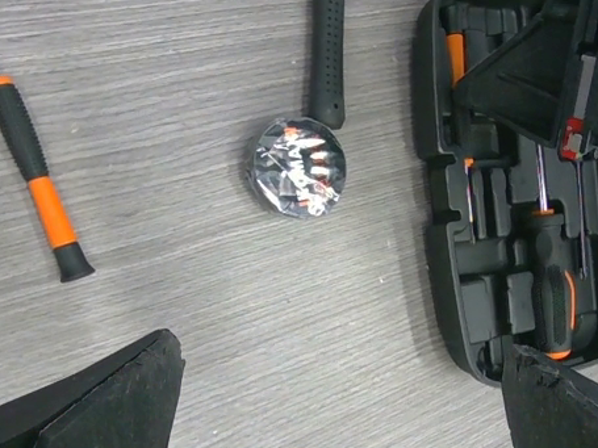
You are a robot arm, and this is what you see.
**Give the distance from the end effector fingertips to the screwdriver near (x=13, y=120). Use mm. A rough figure will do.**
approximately 198 millimetres

